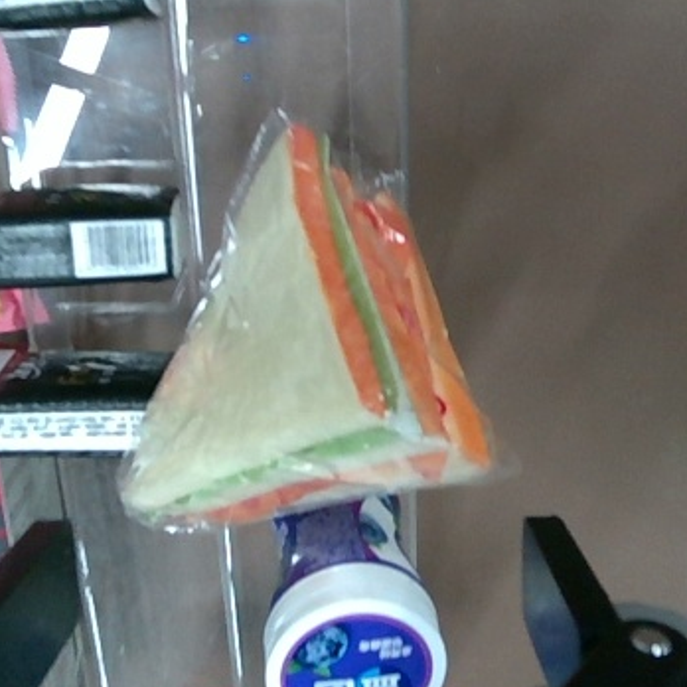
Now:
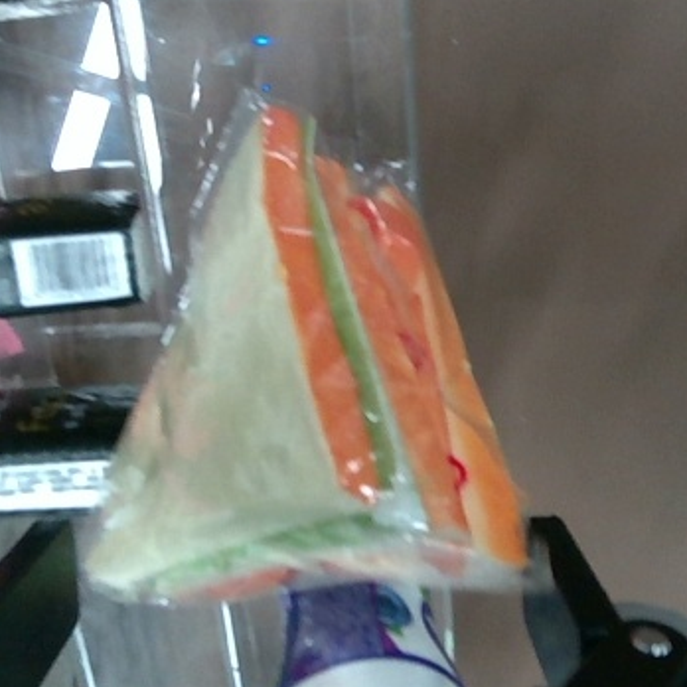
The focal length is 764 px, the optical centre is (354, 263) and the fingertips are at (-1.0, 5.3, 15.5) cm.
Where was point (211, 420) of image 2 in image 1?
[250, 365]
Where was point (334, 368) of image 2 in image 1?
[353, 327]
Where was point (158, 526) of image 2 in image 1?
[205, 447]
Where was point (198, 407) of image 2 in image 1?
[238, 355]
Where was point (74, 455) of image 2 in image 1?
[107, 405]
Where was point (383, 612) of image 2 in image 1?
[366, 533]
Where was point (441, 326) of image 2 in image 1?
[426, 302]
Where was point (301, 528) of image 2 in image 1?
[326, 441]
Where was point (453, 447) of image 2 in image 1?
[436, 388]
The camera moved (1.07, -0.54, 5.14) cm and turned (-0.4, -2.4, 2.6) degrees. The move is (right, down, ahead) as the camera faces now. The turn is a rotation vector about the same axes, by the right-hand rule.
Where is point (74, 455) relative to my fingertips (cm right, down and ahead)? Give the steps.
In image 1: (107, 405)
Lens distortion: small
With the camera's turn undone = (107, 405) rotated by (0.4, 2.4, -2.6) degrees = (149, 408)
Disparity in x = 149 − 74 = 75 px
Pixels from centre = 149 − 354 = -205 px
Depth = (focal length × move right − pixels from centre × move ahead) / disparity = (764 × 1.07 − (-205) × 5.14) / 75 = (817.48 − (-1053.7)) / 75 = 1871.18 / 75 = 24.9 cm
Right of the camera = (x − centre x) × depth / focal length = (74 − 354) × 24.9 / 764 = -9.1 cm
Down from the camera = (y − centre y) × depth / focal length = (455 − 263) × 24.9 / 764 = 6.3 cm
Offset = (right, down, depth) − fingertips = (-9.1, 6.3, 24.9) − (-1.0, 5.3, 15.5) = (-8.1, 1.0, 9.4) cm
Would closing now pinch that exact spot? no
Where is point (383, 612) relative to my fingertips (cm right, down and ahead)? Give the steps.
In image 1: (366, 533)
Lens distortion: small
With the camera's turn undone = (366, 533) rotated by (0.4, 2.4, -2.6) degrees = (410, 526)
Disparity in y = 526 − 612 = -86 px
Pixels from centre = 526 − 263 = 263 px
Depth = (focal length × move down − pixels from centre × move ahead) / disparity = (764 × (-0.54) − 263 × 5.14) / (-86) = (-412.56 − 1351.82) / (-86) = -1764.38 / (-86) = 20.5 cm
Right of the camera = (x − centre x) × depth / focal length = (383 − 354) × 20.5 / 764 = 0.8 cm
Down from the camera = (y − centre y) × depth / focal length = (612 − 263) × 20.5 / 764 = 9.4 cm
Offset = (right, down, depth) − fingertips = (0.8, 9.4, 20.5) − (-1.0, 5.3, 15.5) = (1.8, 4.1, 5.0) cm
Would closing now pinch that exact spot? no
